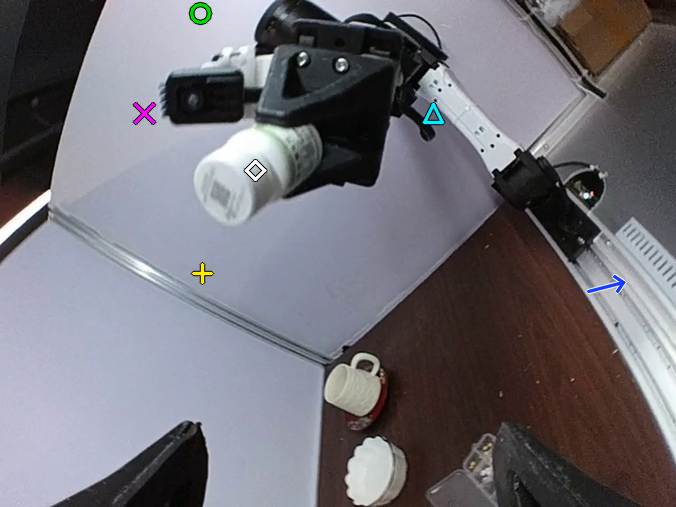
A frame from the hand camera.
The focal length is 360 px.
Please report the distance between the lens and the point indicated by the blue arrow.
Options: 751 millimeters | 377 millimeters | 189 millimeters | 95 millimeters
377 millimeters
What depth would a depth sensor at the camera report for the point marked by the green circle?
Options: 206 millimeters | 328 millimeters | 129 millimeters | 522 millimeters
522 millimeters
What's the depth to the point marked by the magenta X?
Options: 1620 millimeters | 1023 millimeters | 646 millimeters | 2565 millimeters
646 millimeters
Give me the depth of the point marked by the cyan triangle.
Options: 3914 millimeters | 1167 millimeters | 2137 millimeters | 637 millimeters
637 millimeters
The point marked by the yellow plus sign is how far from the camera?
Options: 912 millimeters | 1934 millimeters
912 millimeters
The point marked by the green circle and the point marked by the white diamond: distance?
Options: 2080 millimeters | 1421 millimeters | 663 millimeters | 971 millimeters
663 millimeters
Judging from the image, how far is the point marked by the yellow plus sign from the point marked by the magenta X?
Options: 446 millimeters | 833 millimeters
446 millimeters
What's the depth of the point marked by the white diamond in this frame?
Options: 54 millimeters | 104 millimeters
104 millimeters
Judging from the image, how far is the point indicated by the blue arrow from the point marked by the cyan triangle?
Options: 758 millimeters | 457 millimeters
457 millimeters
